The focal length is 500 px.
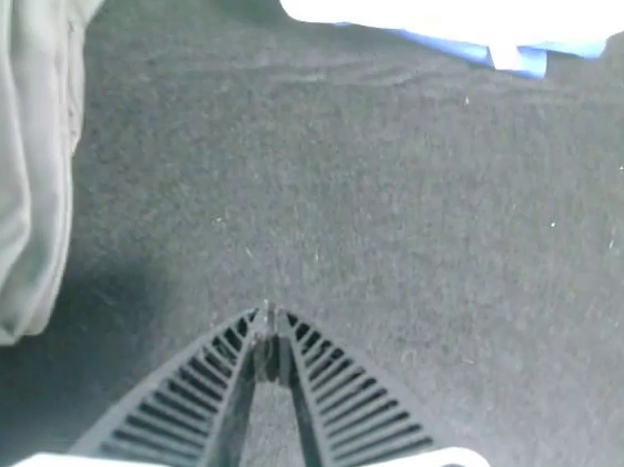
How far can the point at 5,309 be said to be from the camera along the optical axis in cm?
14.7

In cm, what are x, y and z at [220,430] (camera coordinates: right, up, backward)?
(-1.6, -3.6, -9.0)

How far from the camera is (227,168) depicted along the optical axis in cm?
18.7

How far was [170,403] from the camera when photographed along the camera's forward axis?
0.307 feet

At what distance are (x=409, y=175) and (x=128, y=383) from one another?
0.436 ft

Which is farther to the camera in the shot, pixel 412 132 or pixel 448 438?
pixel 412 132

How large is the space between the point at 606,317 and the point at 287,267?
0.465 ft

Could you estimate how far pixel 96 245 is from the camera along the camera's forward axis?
0.546 ft

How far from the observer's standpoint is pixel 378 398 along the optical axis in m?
0.094

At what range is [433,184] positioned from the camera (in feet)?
0.701

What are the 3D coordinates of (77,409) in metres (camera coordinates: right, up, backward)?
(-0.072, -0.054, -0.153)

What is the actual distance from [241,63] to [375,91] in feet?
0.189

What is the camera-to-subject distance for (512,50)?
0.233 meters

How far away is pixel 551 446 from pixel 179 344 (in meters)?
0.146

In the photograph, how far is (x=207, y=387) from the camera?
0.323ft

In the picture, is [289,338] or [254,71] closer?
[289,338]

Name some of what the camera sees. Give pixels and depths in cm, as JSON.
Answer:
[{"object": "white shirt", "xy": [466, 6], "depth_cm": 18.8}, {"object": "grey shirt", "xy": [10, 146], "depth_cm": 14.3}]

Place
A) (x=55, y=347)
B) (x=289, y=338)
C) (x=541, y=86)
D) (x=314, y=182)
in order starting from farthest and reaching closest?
1. (x=541, y=86)
2. (x=314, y=182)
3. (x=55, y=347)
4. (x=289, y=338)
